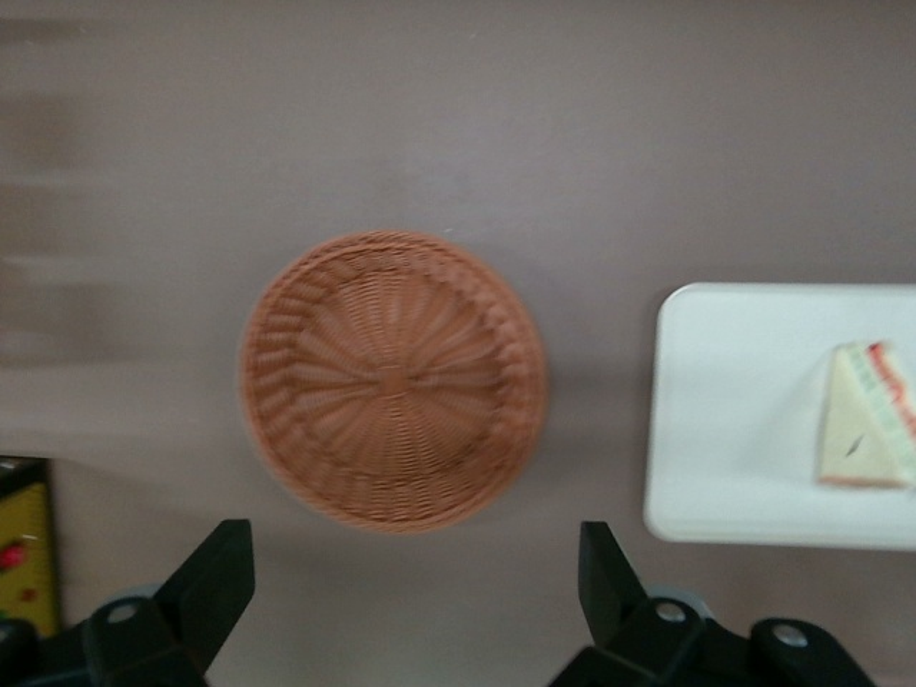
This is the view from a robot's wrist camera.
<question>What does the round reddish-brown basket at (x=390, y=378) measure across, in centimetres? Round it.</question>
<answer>About 29 cm</answer>
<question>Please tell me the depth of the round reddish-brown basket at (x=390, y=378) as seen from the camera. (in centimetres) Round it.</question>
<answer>About 56 cm</answer>
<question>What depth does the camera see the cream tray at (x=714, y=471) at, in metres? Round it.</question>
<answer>About 0.57 m</answer>
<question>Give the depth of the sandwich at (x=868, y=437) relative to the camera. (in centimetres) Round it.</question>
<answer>About 55 cm</answer>
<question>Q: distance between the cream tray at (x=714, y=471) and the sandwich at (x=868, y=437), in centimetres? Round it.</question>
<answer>About 15 cm</answer>
